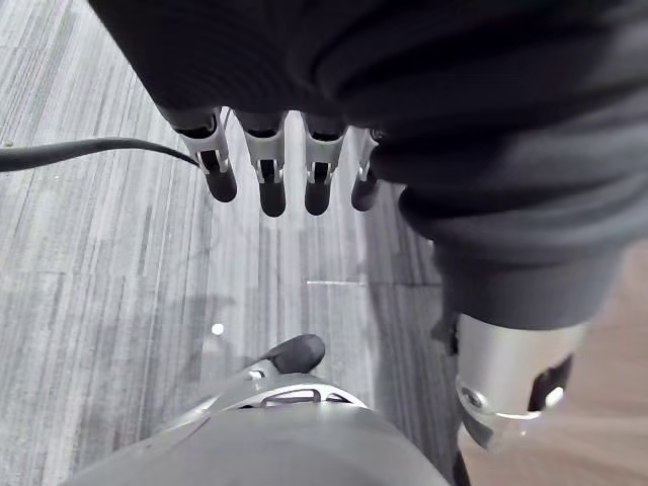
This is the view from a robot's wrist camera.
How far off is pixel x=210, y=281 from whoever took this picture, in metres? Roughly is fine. The range from the camera to pixel x=210, y=281 is 0.62m.
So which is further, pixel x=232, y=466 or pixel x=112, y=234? Checking pixel x=232, y=466 against pixel x=112, y=234, the farther from the camera turns out to be pixel x=112, y=234.
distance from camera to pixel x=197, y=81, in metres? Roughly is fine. In camera coordinates, pixel x=197, y=81 has a depth of 0.08m.
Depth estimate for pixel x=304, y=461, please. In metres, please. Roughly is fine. The z-distance from the camera to pixel x=304, y=461 is 0.14m.
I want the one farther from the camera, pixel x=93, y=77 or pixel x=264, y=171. As for pixel x=93, y=77 and pixel x=264, y=171, the farther away is pixel x=93, y=77.
